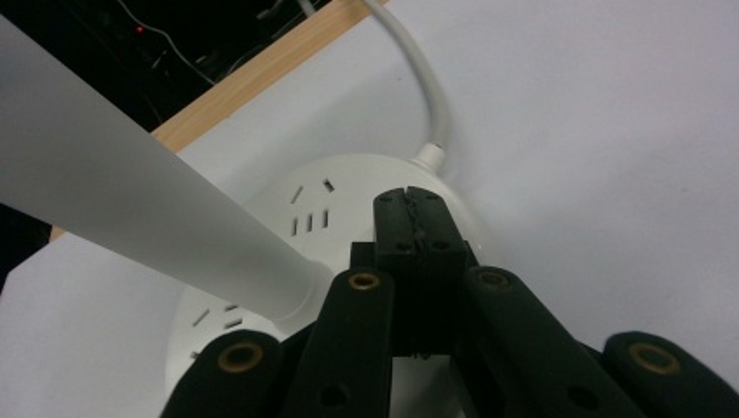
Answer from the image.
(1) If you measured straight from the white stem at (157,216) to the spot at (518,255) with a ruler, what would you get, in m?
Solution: 0.110 m
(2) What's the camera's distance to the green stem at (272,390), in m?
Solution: Not in view
